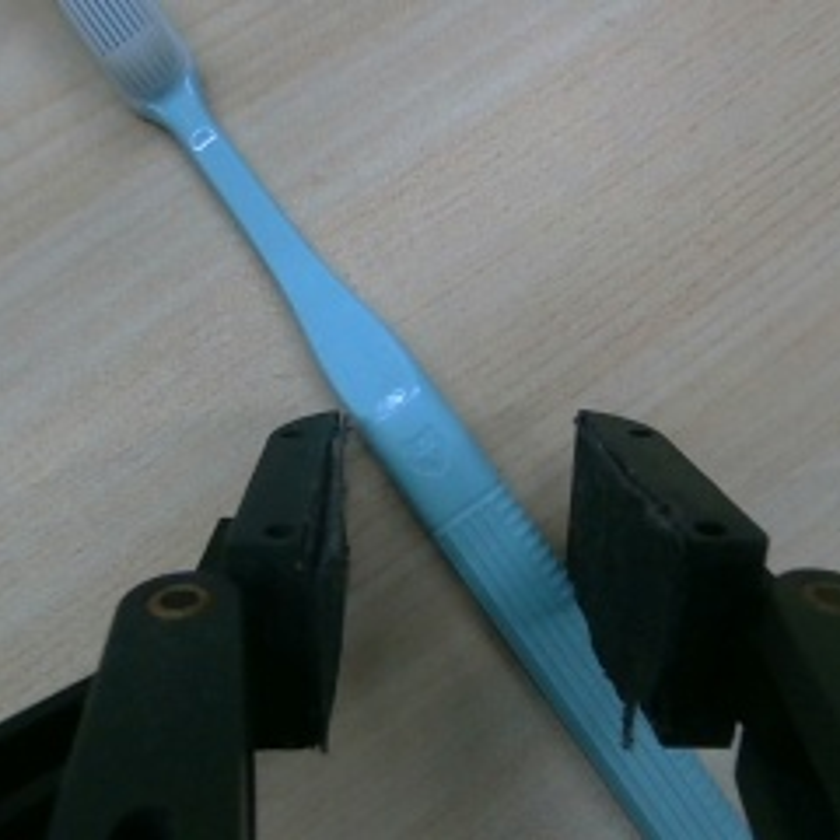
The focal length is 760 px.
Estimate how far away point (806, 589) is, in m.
0.066
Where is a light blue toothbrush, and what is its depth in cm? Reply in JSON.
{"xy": [474, 516], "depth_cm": 9.8}
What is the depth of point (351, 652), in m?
0.110
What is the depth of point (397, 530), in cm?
11.2
